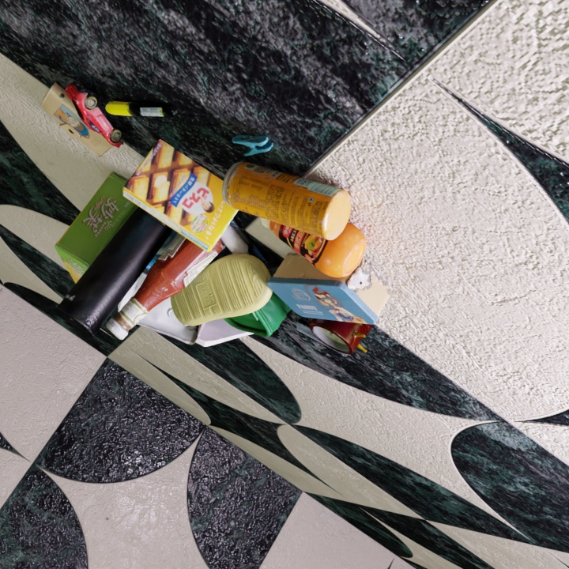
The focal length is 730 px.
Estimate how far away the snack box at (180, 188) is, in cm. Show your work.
Opposite edges: (138, 167), (228, 226)
Physical span across the line of sight: about 14.2 cm
Span in the image = sqrt((228 - 138)^2 + (226 - 167)^2) = 108 px
Distance = focal length * physical span / span in the image = 730 * 14.2 / 108 = 96.0 cm
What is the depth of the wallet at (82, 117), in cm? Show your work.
Opposite edges: (49, 88), (117, 147)
Physical span across the line of sight: about 12.9 cm
Span in the image = sqrt((117 - 49)^2 + (147 - 88)^2) = 90 px
Distance = focal length * physical span / span in the image = 730 * 12.9 / 90 = 104.6 cm
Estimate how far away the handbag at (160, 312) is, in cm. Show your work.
Opposite edges: (137, 279), (193, 343)
Physical span across the line of sight: about 14.9 cm
Span in the image = sqrt((193 - 137)^2 + (343 - 279)^2) = 85 px
Distance = focal length * physical span / span in the image = 730 * 14.9 / 85 = 128.0 cm
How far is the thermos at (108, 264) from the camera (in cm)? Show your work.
Opposite edges: (156, 218), (74, 323)
Physical span across the line of sight: about 19.8 cm
Span in the image = sqrt((156 - 74)^2 + (323 - 218)^2) = 133 px
Distance = focal length * physical span / span in the image = 730 * 19.8 / 133 = 108.7 cm
